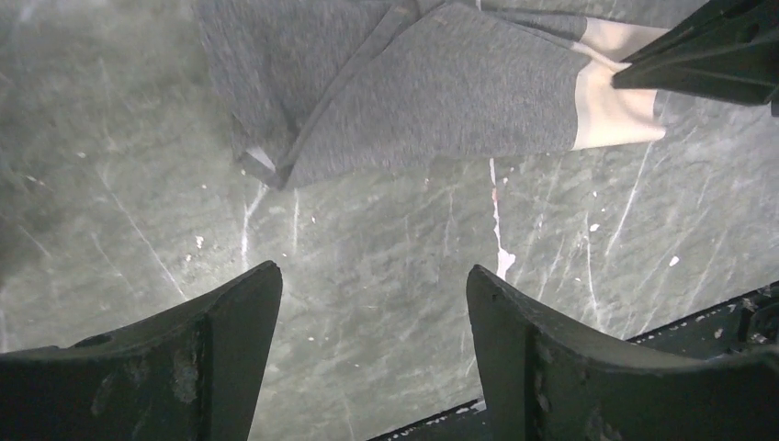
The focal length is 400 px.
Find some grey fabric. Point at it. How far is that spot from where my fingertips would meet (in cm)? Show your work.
Where the fingertips would meet: pixel (372, 269), depth ≈ 14.9 cm
Grey fabric: pixel (364, 84), depth ≈ 22.8 cm
Ahead = object depth - fingertip depth = 22.8 - 14.9 = 7.9 cm
Right of the fingertips ≈ -0.8 cm
Down from the fingertips ≈ -9.7 cm
Straight-line distance = √(ahead² + right² + down²) = √(7.9² + (-0.8)² + (-9.7)²) = 12.5 cm
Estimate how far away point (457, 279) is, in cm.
29.6
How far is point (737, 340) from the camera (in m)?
0.426
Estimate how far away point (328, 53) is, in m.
0.217
